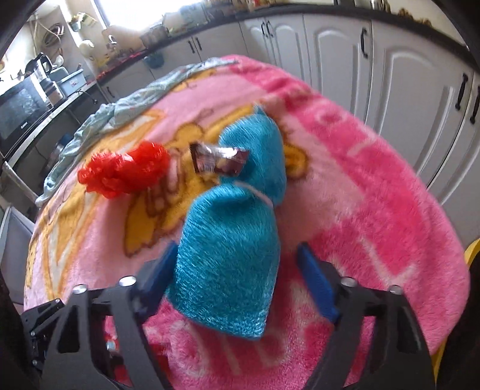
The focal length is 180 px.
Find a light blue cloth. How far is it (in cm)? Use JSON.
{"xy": [222, 285], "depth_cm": 8.9}
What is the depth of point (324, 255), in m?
0.110
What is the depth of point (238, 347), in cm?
8.9
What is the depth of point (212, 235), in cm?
9.8
